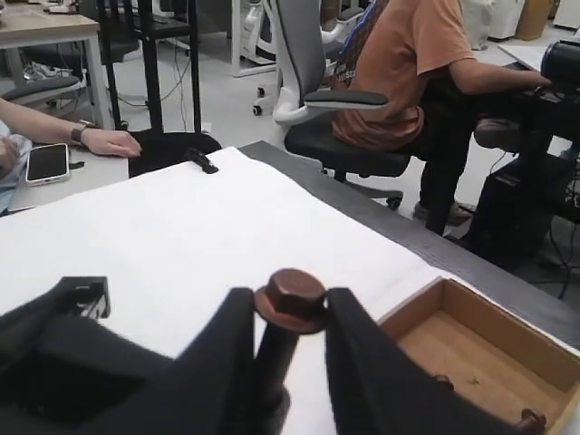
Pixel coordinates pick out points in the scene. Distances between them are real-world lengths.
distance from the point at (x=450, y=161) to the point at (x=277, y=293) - 145 cm
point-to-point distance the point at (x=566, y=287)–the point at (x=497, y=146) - 59 cm
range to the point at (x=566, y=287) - 164 cm
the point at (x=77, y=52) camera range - 220 cm
